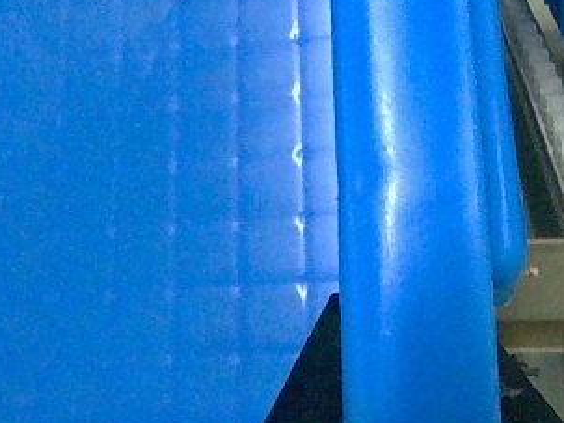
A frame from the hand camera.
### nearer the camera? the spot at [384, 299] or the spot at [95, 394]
The spot at [384, 299]

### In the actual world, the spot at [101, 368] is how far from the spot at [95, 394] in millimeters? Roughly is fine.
8 mm

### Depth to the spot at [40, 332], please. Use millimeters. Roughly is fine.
251 mm

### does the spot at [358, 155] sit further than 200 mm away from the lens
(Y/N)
N

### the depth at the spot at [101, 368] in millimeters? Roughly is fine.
244 mm

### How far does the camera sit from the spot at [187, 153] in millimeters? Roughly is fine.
252 mm

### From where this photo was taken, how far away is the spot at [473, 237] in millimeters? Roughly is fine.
78 mm

